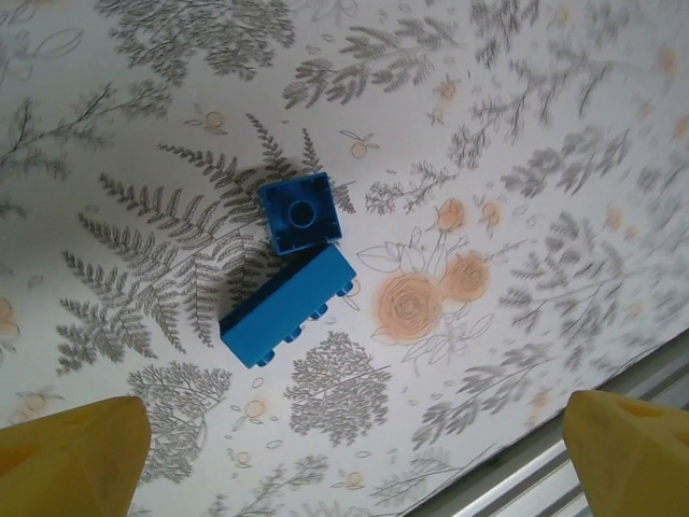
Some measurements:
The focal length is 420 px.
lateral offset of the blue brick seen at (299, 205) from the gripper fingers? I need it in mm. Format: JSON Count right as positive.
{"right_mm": -24}
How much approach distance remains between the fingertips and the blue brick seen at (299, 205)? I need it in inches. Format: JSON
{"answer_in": 4.5}
